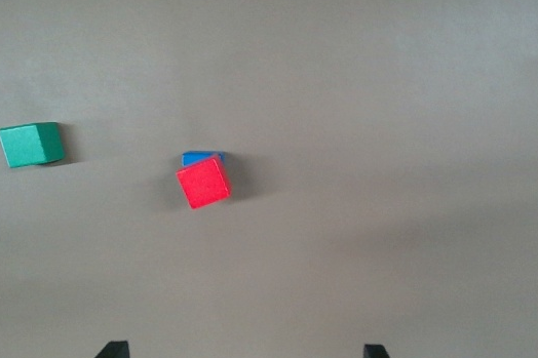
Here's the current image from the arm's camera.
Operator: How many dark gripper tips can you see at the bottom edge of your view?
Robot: Two gripper tips
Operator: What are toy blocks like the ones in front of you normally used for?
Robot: They are normally used for stacking and building things in play.
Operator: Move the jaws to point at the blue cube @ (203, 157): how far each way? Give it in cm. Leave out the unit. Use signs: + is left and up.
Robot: (7.8, 8.6)
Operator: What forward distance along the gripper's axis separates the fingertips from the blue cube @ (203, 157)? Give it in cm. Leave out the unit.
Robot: 35.2
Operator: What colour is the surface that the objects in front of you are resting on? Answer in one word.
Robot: Grey
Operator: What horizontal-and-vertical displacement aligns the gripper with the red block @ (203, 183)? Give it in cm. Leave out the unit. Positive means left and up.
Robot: (7.0, 5.6)
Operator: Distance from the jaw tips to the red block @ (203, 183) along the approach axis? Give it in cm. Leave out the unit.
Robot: 30.4
